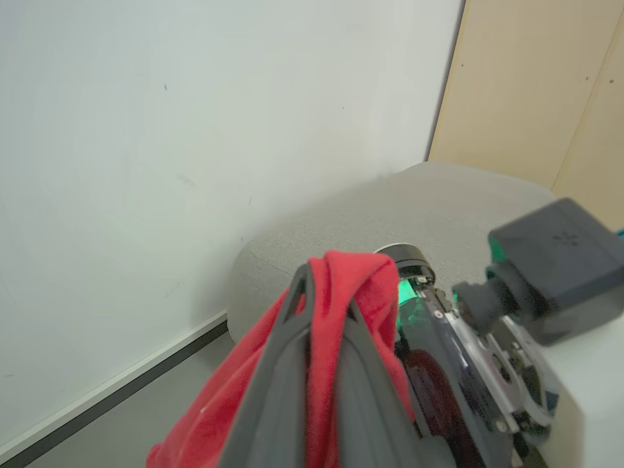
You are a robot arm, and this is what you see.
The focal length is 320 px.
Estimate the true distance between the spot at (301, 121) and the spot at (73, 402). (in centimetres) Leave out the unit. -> 80.2
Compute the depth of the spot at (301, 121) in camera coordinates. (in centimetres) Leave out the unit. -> 85.0
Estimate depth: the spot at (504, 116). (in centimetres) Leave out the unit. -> 140.9
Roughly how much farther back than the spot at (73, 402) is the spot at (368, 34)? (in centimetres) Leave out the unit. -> 39.4
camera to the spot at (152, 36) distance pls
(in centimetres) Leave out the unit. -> 50.0
